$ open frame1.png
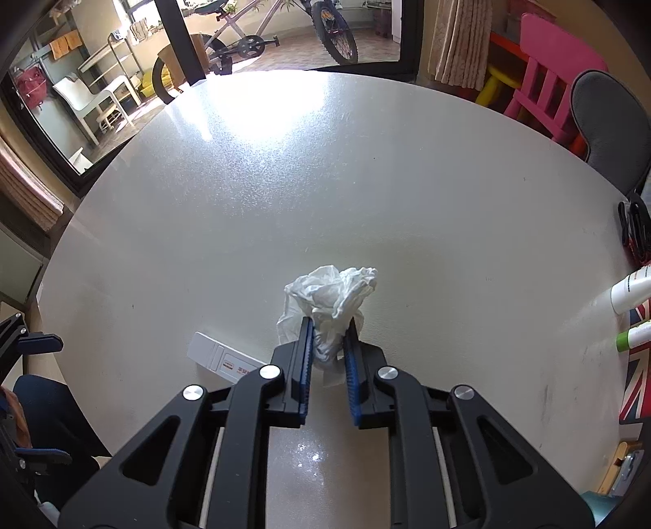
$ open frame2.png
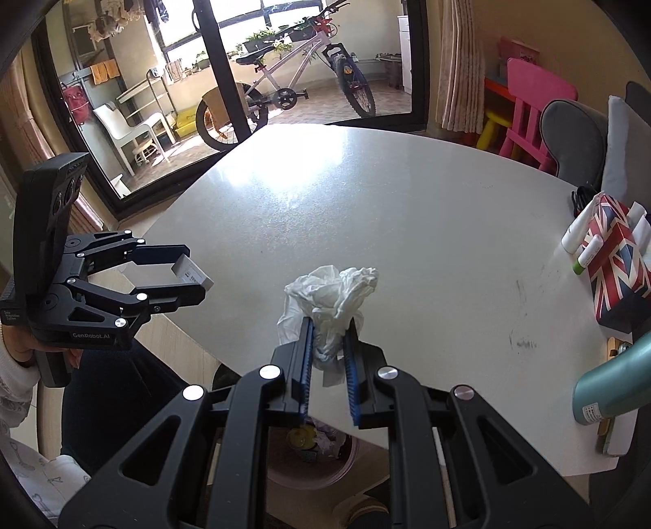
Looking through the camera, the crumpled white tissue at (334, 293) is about 11.2 centimeters away.
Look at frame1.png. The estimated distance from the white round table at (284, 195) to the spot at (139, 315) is 16.1 centimeters.
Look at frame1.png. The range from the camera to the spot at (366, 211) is 18.0 centimeters.
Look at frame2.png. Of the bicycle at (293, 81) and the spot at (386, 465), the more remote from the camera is the bicycle at (293, 81).
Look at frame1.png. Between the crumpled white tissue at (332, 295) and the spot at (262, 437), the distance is 7.2 centimeters.
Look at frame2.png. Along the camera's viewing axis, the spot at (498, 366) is 19.0 centimeters out.
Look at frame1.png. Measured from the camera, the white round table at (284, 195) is 19.6 centimeters away.
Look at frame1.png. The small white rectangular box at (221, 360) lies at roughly 13.6 centimeters from the camera.
